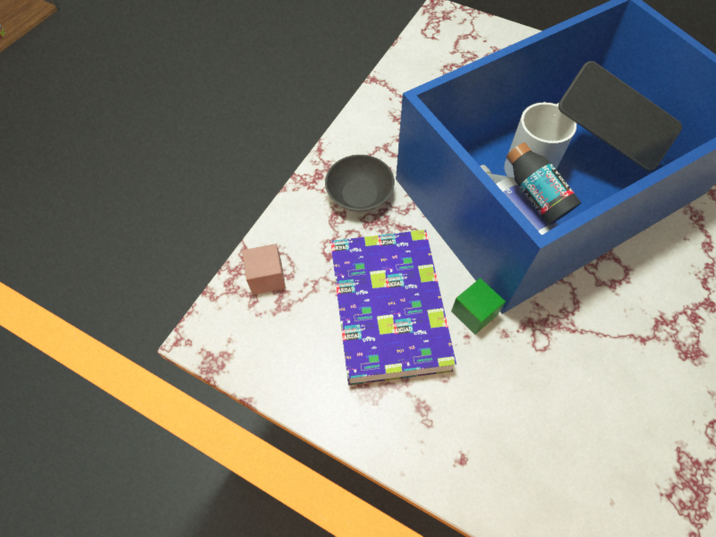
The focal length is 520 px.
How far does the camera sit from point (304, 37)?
193.7 centimetres

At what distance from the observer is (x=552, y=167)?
64.5cm

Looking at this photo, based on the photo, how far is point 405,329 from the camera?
640 mm

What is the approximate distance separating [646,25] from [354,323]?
57.5 cm

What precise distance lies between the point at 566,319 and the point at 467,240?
0.547 feet

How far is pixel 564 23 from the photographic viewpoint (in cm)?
69.7

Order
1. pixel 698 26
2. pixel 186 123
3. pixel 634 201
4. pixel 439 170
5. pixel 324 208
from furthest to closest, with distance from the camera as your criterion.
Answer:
pixel 186 123, pixel 698 26, pixel 324 208, pixel 439 170, pixel 634 201

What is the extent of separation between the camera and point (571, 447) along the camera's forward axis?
60.0cm

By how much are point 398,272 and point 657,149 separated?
0.391m

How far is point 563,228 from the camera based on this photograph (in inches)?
21.35

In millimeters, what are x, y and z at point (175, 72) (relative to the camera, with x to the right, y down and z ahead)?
(-652, -700, 1854)

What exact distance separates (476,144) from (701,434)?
0.489 metres

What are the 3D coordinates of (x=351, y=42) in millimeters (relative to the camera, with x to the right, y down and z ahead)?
(-25, -837, 1920)

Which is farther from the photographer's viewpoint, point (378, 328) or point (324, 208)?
point (324, 208)

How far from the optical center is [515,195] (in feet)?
2.257

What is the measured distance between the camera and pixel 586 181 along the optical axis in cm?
77.9

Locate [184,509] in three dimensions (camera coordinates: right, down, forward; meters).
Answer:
(-0.393, 0.548, 1.176)

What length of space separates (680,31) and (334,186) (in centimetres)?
50.7

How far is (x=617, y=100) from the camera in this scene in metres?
0.696

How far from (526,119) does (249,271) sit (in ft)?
1.453

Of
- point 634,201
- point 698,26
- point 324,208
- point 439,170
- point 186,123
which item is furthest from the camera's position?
point 186,123

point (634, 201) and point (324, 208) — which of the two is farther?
point (324, 208)

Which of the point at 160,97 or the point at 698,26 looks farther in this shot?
the point at 160,97
